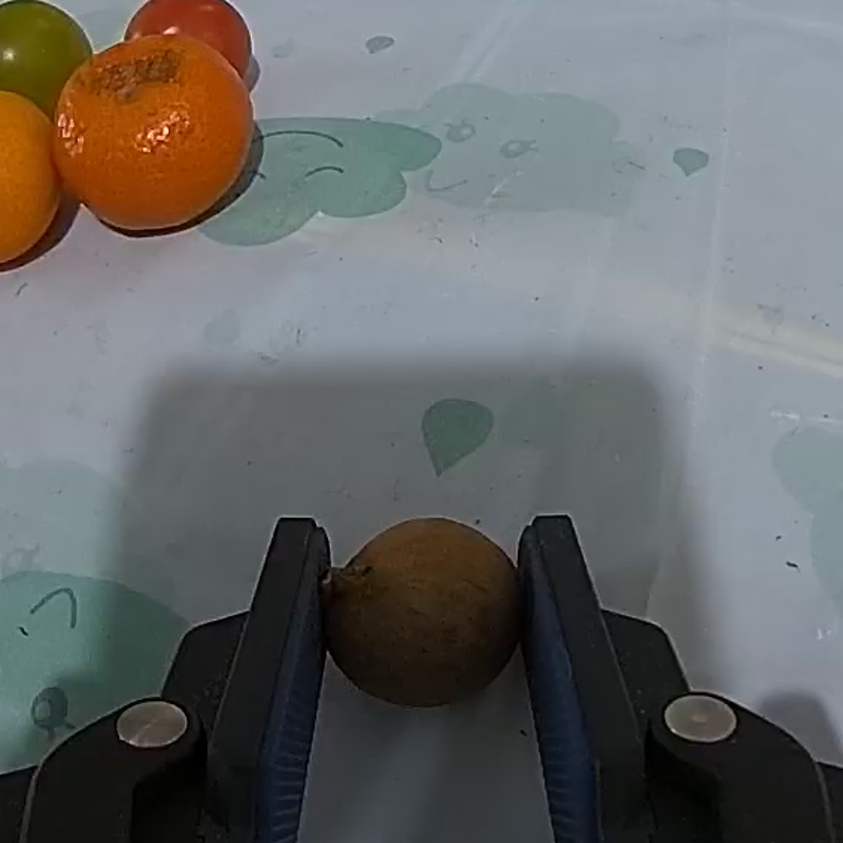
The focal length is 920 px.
To crop this photo so the green fruit near [26, 45] stays in but the brown fruit near [424, 610] is cut off, which side should I trim from, right or left?
right
Between the green fruit near [26, 45] and the image centre, which has the smaller pixel x-coordinate, the centre or the object?
the object
If the camera were focused on the green fruit near [26, 45], would switching to the brown fruit near [424, 610] mean focusing nearer?
yes
